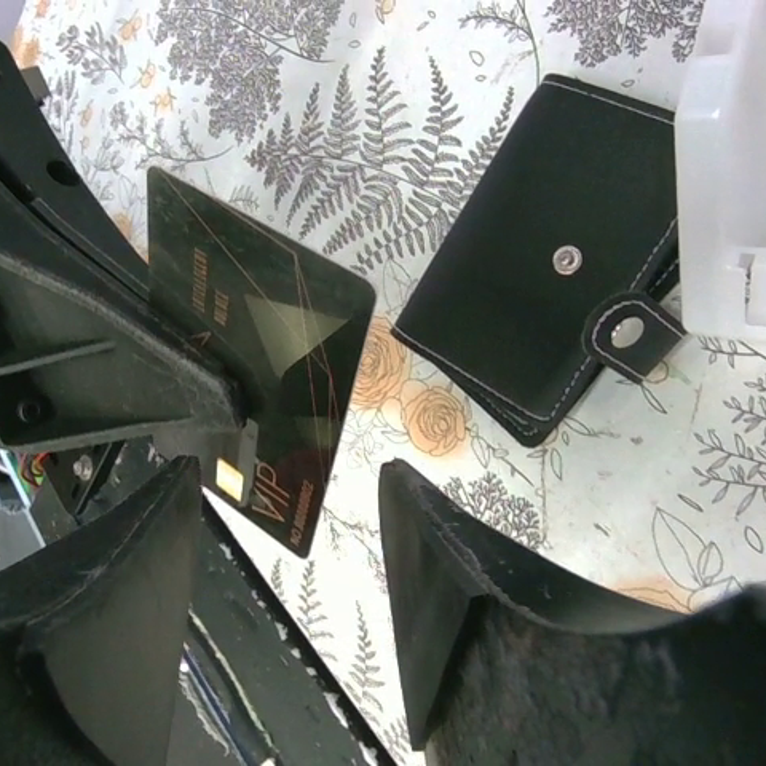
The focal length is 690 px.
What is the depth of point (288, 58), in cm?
34.3
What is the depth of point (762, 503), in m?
0.20
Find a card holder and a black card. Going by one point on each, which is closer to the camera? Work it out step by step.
Card holder: pixel (532, 310), depth ≈ 23.0 cm
Black card: pixel (264, 302), depth ≈ 13.2 cm
Depths: 13.2 < 23.0
Answer: black card
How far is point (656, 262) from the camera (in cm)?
20.9
